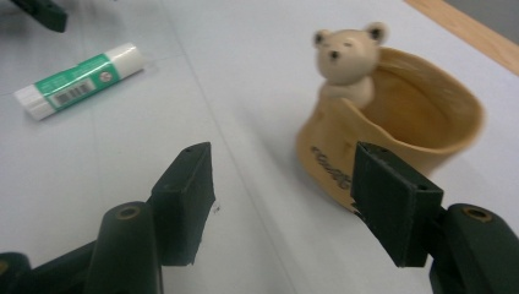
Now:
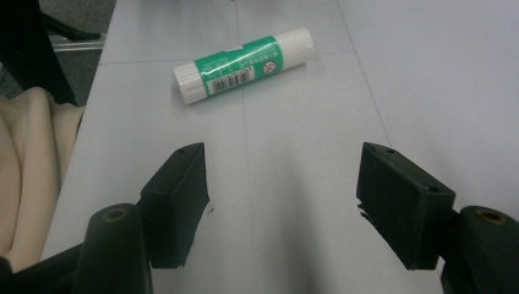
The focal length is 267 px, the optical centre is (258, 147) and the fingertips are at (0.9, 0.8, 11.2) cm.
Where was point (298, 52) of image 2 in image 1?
[128, 61]
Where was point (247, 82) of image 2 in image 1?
[93, 92]
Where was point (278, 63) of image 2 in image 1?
[113, 72]
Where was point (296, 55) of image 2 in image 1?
[128, 64]
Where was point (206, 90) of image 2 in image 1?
[50, 104]
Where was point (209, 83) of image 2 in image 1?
[51, 98]
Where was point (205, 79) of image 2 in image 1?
[46, 95]
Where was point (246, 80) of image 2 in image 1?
[88, 90]
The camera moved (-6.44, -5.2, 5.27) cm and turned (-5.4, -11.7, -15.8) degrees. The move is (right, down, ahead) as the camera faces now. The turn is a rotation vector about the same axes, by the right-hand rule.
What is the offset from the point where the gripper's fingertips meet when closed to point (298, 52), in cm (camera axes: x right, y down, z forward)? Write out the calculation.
Same point in image 1: (128, 61)
Lens distortion: small
Without the rotation = (128, 61) rotated by (5.4, 11.7, 15.8) degrees = (216, 15)
Parallax in x = 216 - 298 = -82 px
Pixels from centre = 216 - 258 = -42 px
Depth = (focal length * move right - pixels from centre * move ahead) / parallax = (267 * (-6.44) - (-42) * 5.27) / (-82) = (-1719.48 - (-221.34)) / (-82) = -1498.14 / (-82) = 18.3 cm
Right of the camera = (x - centre x) * depth / focal length = (298 - 258) * 18.3 / 267 = 2.7 cm
Down from the camera = (y - centre y) * depth / focal length = (52 - 147) * 18.3 / 267 = -6.5 cm
Offset = (right, down, depth) - fingertips = (2.7, -6.5, 18.3) - (0.9, 0.8, 11.2) = (1.8, -7.3, 7.1) cm
Between the fingers? no
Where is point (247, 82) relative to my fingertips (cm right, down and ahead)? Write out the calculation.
Same point in image 1: (93, 92)
Lens distortion: small
Without the rotation = (93, 92) rotated by (5.4, 11.7, 15.8) degrees = (179, 38)
Parallax in x = 179 - 247 = -68 px
Pixels from centre = 179 - 258 = -79 px
Depth = (focal length * move right - pixels from centre * move ahead) / parallax = (267 * (-6.44) - (-79) * 5.27) / (-68) = (-1719.48 - (-416.33)) / (-68) = -1303.15 / (-68) = 19.2 cm
Right of the camera = (x - centre x) * depth / focal length = (247 - 258) * 19.2 / 267 = -0.8 cm
Down from the camera = (y - centre y) * depth / focal length = (82 - 147) * 19.2 / 267 = -4.7 cm
Offset = (right, down, depth) - fingertips = (-0.8, -4.7, 19.2) - (0.9, 0.8, 11.2) = (-1.7, -5.5, 8.0) cm
Between the fingers? no
